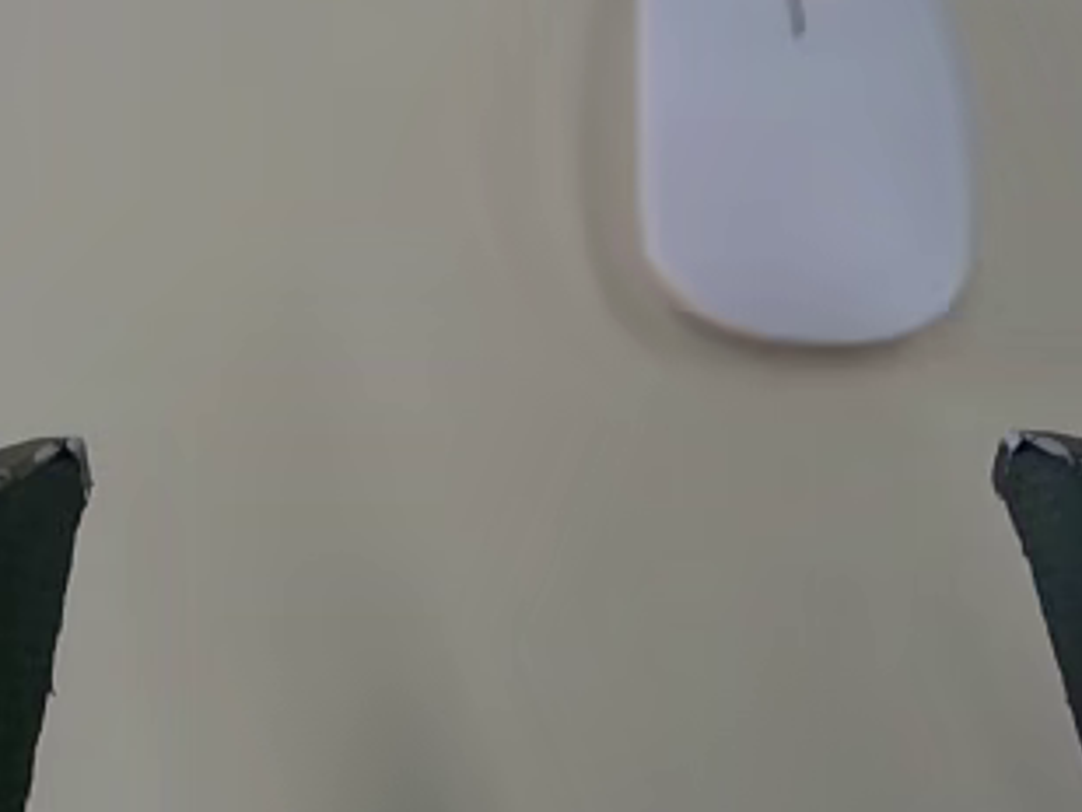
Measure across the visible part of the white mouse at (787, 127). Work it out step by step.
Actual size ≈ 5.9 cm
Edges: (639, 127), (971, 127)
Size in the image = 971 - 639 = 332 px
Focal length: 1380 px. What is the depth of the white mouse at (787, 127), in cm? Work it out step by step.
Depth = focal length × actual size / size in the image = 1380 × 5.9 / 332 = 24.5 cm
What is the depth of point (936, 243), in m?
0.230
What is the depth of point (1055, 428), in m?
0.206
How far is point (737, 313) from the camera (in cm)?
23.0
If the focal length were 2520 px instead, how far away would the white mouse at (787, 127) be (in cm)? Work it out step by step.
Depth = focal length × actual size / size in the image = 2520 × 5.9 / 332 = 44.8 cm
